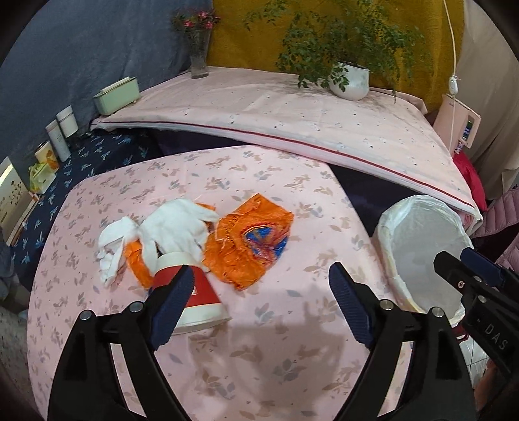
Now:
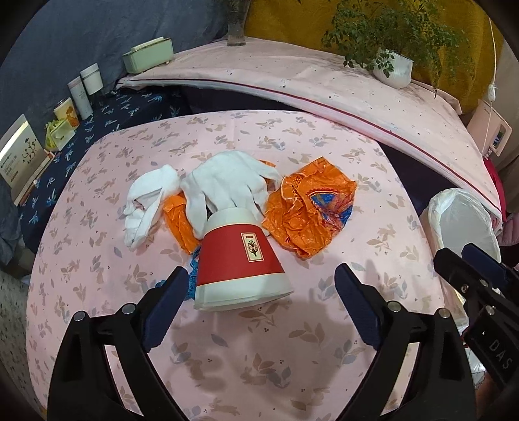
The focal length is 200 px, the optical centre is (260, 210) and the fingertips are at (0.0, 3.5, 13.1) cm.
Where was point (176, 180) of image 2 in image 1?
[132, 229]
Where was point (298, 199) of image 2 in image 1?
[229, 239]
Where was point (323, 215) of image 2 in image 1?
[253, 250]
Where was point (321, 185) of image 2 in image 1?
[259, 220]
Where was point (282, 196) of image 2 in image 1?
[216, 238]
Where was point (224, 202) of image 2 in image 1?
[171, 246]
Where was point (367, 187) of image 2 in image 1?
[307, 215]
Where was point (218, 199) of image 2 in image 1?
[165, 244]
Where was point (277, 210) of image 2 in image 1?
[213, 250]
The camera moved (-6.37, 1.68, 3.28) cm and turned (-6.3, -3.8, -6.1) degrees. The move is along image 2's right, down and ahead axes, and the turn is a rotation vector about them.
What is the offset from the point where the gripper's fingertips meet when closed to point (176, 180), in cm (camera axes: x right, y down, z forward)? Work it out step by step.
Match in image 1: (132, 229)
Lens distortion: too large to triangulate
Depth by eye ~ 21.6 cm
Right of the camera ~ -9.7 cm
Down from the camera ~ -3.5 cm
From the fingertips = (right, down, depth) - fingertips = (-9.7, -3.5, 21.6) - (0.0, 3.5, 13.1) = (-9.7, -7.0, 8.5) cm
Would closing now pinch that exact spot? no
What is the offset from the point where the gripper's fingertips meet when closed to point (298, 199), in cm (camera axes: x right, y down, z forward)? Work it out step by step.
Match in image 1: (229, 239)
Lens distortion: small
Corrected for the turn = (229, 239) rotated by (6.3, 3.8, 6.1) degrees = (241, 214)
Shift in x = 241 - 298 = -57 px
Pixels from centre = 241 - 260 = -19 px
Depth = (focal length * move right - pixels from centre * move ahead) / shift = (200 * (-6.37) - (-19) * 3.28) / (-57) = (-1274 - (-62.32)) / (-57) = -1211.68 / (-57) = 21.3 cm
Right of the camera ~ 4.2 cm
Down from the camera ~ -1.1 cm
From the fingertips = (right, down, depth) - fingertips = (4.2, -1.1, 21.3) - (0.0, 3.5, 13.1) = (4.2, -4.6, 8.2) cm
Would closing now pinch that exact spot? no
